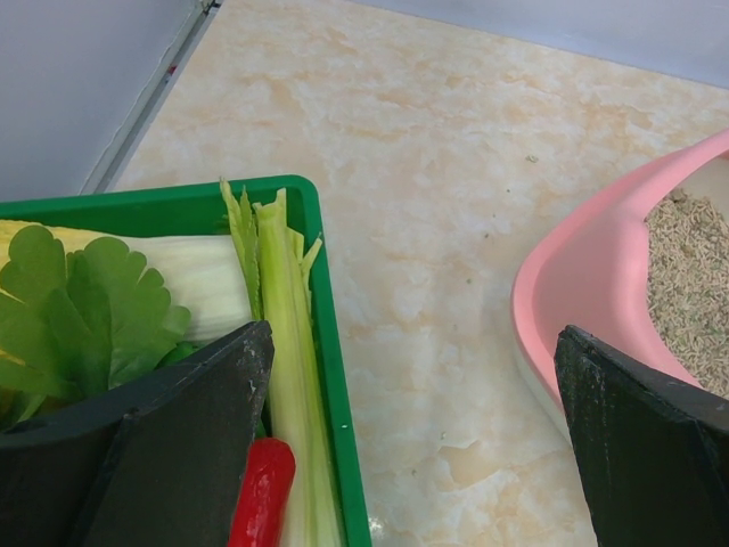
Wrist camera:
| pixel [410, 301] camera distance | 39.1 cm. |
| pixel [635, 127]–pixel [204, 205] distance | 42.9 cm. |
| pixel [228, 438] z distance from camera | 11.9 cm. |
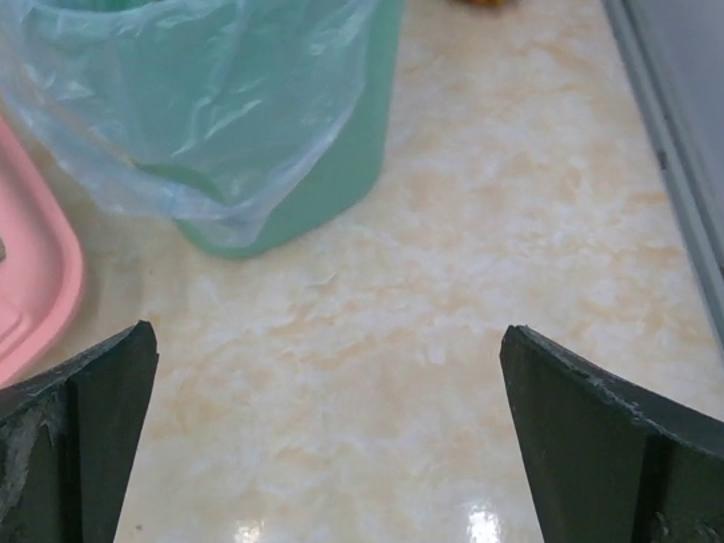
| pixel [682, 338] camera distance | 43.5 cm. |
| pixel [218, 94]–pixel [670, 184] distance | 42.0 cm. |
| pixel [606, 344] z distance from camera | 43.4 cm. |
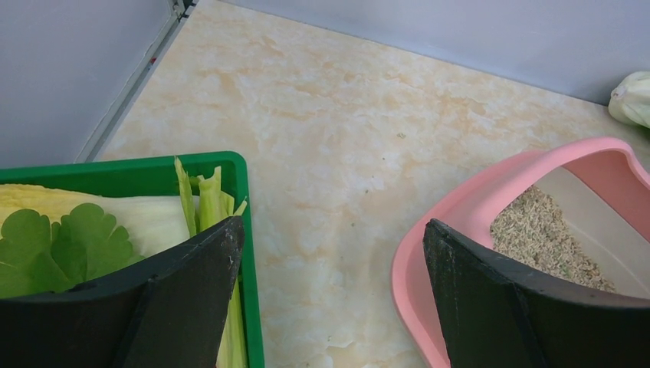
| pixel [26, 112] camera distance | 34.1 cm. |
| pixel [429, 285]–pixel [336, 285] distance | 11.5 cm. |
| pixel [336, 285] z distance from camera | 35.8 cm. |
